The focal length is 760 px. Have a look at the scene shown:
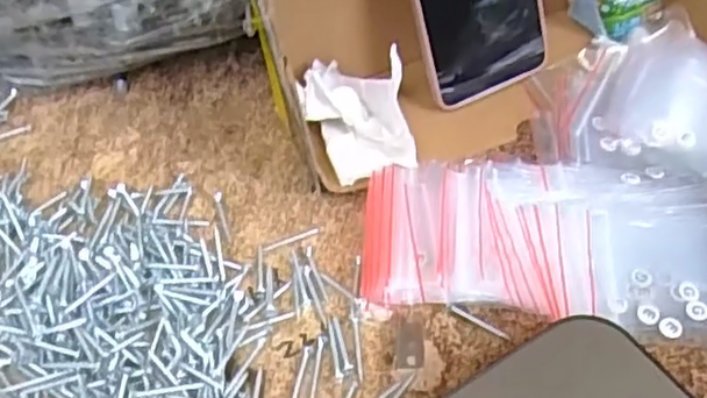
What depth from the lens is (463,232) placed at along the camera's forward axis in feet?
1.246

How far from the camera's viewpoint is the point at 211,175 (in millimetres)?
449

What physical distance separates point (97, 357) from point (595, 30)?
1.171 ft

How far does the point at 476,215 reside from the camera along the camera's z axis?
385mm

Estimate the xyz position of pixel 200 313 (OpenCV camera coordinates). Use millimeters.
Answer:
(-76, 57, 376)

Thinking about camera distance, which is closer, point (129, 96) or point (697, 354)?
point (697, 354)

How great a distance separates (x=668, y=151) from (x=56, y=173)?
1.174 feet

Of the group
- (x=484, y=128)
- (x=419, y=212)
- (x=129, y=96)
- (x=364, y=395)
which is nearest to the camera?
(x=364, y=395)

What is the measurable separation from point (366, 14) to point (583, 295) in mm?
210

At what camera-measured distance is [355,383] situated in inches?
13.96

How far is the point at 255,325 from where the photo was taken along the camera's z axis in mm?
374

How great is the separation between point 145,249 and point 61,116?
0.472 feet

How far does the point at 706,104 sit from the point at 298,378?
0.929 feet

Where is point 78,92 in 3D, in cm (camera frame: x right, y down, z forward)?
(-18.3, -7.1, 50.4)

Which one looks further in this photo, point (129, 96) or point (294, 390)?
point (129, 96)

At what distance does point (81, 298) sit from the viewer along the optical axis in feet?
1.212

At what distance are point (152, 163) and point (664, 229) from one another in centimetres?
29.3

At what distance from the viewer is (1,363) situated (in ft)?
1.215

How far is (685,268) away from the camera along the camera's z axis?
0.376 meters

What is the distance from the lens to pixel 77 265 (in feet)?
1.271

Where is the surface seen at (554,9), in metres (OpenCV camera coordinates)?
(0.137, -0.129, 0.516)

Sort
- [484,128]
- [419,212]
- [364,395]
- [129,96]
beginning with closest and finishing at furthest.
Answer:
[364,395]
[419,212]
[484,128]
[129,96]

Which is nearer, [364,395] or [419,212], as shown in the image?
[364,395]
